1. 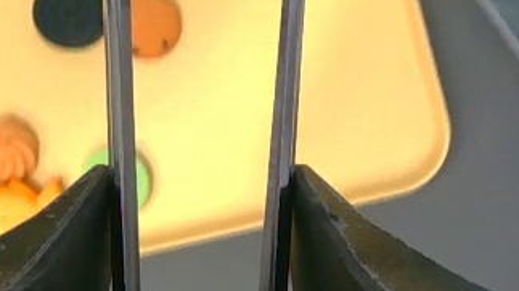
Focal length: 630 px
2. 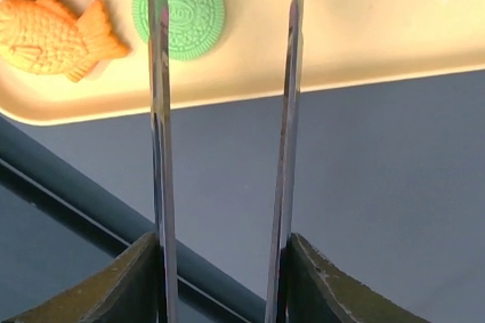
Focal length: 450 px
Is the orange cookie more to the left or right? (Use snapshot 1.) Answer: left
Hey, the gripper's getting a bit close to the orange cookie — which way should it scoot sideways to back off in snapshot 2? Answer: right
